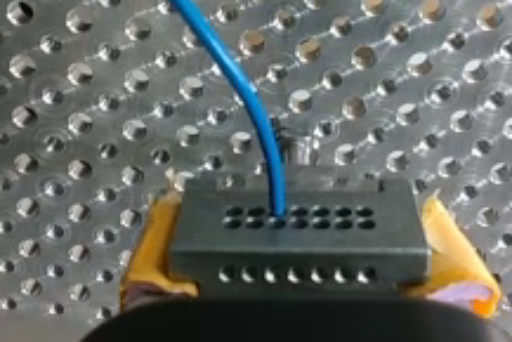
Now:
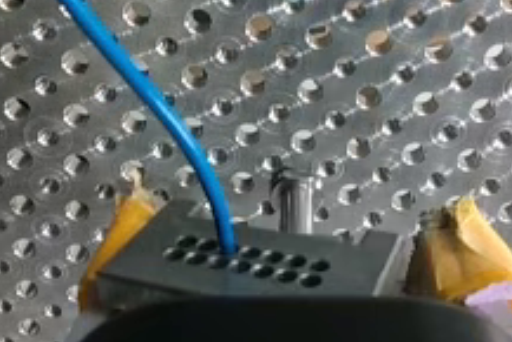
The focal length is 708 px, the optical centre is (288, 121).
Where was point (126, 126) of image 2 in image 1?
[128, 85]
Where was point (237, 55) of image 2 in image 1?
[236, 14]
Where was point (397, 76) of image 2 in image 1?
[392, 37]
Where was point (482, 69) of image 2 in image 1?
[475, 30]
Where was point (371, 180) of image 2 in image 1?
[366, 140]
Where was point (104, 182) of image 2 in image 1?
[107, 142]
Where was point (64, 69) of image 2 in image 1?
[69, 27]
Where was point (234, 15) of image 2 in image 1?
out of view
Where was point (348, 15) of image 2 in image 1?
out of view
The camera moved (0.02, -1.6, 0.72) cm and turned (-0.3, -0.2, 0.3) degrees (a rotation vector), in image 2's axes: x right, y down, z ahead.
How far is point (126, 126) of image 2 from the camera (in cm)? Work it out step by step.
In image 1: (128, 85)
Lens distortion: small
Without the rotation = (128, 85) rotated by (0.3, 0.2, -0.3) degrees = (130, 82)
Parallax in y = 82 - 126 = -44 px
Pixels from centre = 82 - 121 = -39 px
Depth = (focal length × move down - pixels from centre × move ahead) / parallax = (708 × (-1.6) - (-39) × 0.72) / (-44) = (-1132.8 - (-28.08)) / (-44) = -1104.72 / (-44) = 25.1 cm
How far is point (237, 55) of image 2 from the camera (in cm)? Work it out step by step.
In image 1: (236, 14)
Lens distortion: small
Without the rotation = (236, 14) rotated by (0.3, 0.2, -0.3) degrees = (238, 11)
Parallax in y = 11 - 55 = -44 px
Pixels from centre = 11 - 121 = -110 px
Depth = (focal length × move down - pixels from centre × move ahead) / parallax = (708 × (-1.6) - (-110) × 0.72) / (-44) = (-1132.8 - (-79.2)) / (-44) = -1053.6 / (-44) = 23.9 cm
